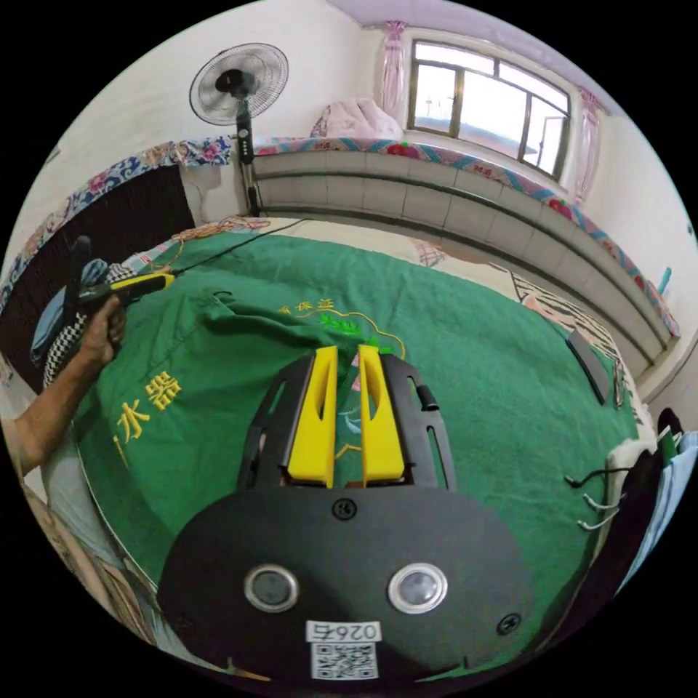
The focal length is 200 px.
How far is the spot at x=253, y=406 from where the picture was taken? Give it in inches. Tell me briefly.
The distance from the camera to the spot at x=253, y=406 is 9.6 inches.
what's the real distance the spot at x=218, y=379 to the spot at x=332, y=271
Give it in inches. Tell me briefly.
The straight-line distance between the spot at x=218, y=379 and the spot at x=332, y=271 is 12.8 inches.
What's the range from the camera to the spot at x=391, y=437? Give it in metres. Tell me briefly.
The spot at x=391, y=437 sits 0.071 metres from the camera.
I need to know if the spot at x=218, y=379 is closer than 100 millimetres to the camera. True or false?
false
